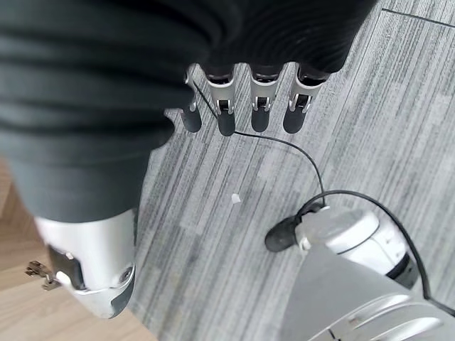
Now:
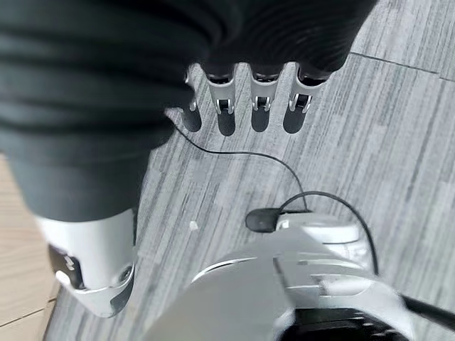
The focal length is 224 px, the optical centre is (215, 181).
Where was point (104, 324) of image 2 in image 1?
[145, 291]
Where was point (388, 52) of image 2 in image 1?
out of view
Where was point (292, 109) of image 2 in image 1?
on the gripper
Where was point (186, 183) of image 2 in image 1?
[229, 155]
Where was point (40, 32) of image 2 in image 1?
on the gripper
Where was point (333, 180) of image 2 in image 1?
[390, 153]
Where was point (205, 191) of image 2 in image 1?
[248, 163]
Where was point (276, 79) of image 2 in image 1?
on the gripper
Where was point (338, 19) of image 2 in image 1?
on the gripper
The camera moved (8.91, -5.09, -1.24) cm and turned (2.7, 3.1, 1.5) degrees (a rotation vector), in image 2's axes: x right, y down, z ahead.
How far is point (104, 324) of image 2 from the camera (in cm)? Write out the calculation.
Same point in image 1: (145, 291)
Lens distortion: small
Without the rotation = (145, 291) rotated by (-2.7, -3.1, -1.5) degrees = (133, 309)
Parallax in x = 133 - 104 = 29 px
Pixels from centre = 133 - 215 = -82 px
Depth = (focal length * move right - pixels from centre * move ahead) / parallax = (224 * 8.91 - (-82) * (-1.24)) / 29 = (1995.84 - 101.68) / 29 = 1894.16 / 29 = 65.3 cm
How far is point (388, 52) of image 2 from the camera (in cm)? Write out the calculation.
Same point in image 1: out of view, so can't triangulate
Estimated depth ~ 59.3 cm
